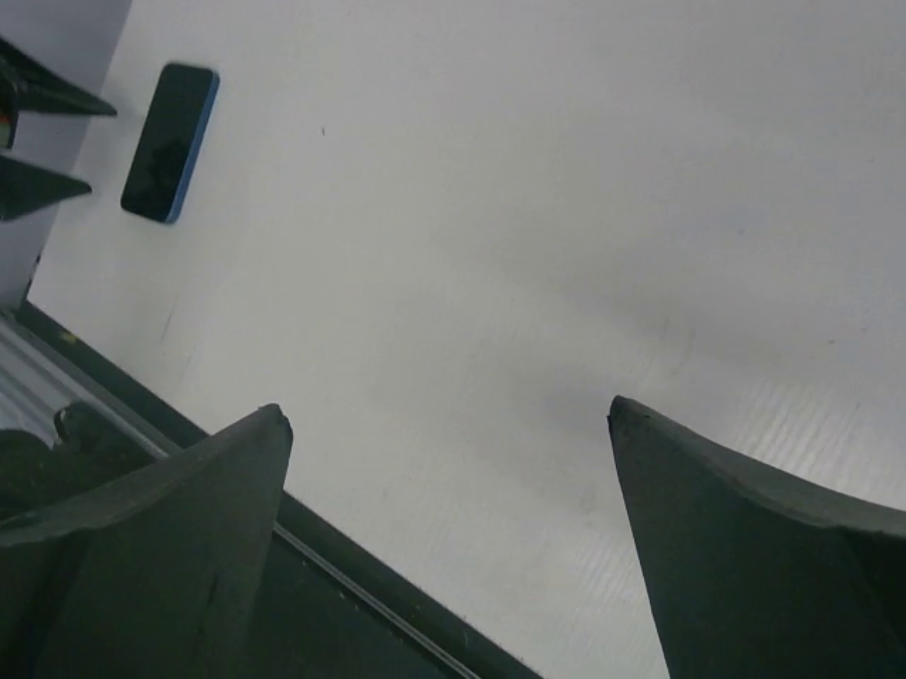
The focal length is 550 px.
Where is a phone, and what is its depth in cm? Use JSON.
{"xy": [159, 177], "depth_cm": 50.5}
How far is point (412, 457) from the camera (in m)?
0.39
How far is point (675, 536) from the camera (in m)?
0.11
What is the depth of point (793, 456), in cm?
30.1
